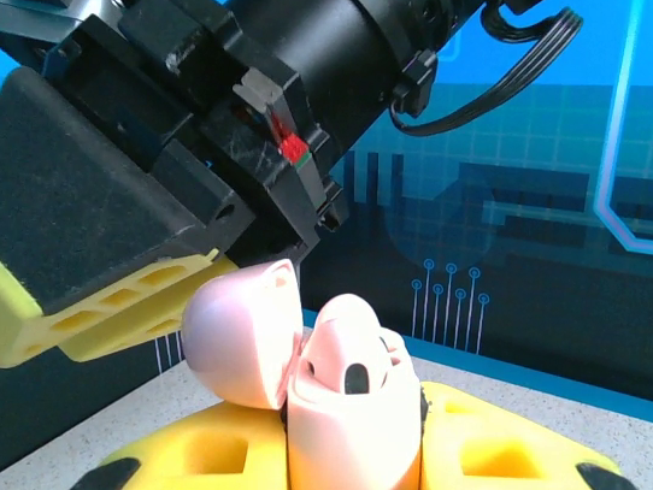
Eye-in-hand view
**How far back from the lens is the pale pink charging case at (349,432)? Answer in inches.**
2.5

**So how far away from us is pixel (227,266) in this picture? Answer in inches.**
5.9

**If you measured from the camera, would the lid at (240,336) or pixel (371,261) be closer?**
lid at (240,336)

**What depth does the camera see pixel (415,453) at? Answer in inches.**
2.7

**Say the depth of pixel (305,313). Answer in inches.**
34.8

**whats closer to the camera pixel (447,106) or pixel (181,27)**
pixel (181,27)

